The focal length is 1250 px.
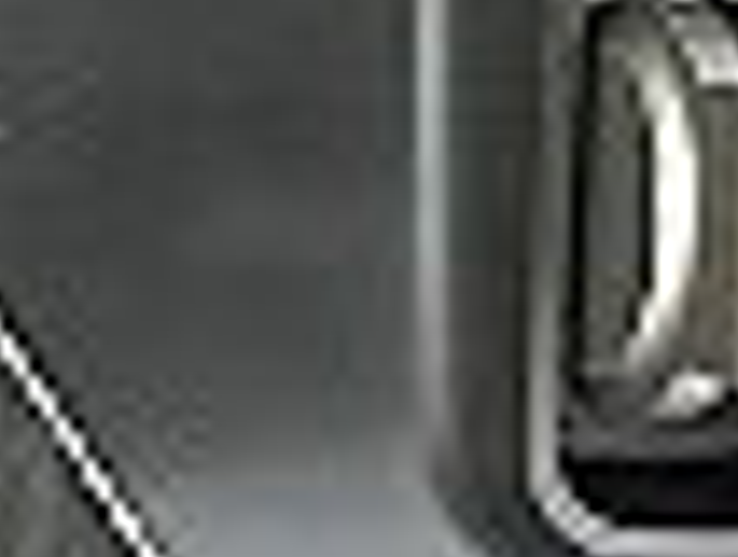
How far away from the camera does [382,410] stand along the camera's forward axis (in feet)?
1.309

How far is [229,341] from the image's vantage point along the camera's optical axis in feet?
1.268

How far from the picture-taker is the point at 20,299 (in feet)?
1.218

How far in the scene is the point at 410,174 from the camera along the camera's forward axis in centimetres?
39.8

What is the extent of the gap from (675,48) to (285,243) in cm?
13.0

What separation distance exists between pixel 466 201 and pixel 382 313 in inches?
1.74

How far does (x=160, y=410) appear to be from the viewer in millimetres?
382

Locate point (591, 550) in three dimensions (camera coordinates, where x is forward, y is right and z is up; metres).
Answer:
(0.397, 0.071, -0.086)

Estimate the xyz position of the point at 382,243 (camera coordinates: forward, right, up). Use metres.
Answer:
(0.397, 0.004, 0.011)

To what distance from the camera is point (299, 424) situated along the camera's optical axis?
0.393 metres

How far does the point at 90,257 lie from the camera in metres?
0.375

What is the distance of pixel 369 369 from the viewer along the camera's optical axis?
39.8 cm

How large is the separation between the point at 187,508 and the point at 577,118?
0.553ft

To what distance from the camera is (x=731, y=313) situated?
318 millimetres

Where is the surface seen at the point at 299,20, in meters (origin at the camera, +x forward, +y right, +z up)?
(0.387, -0.022, 0.080)
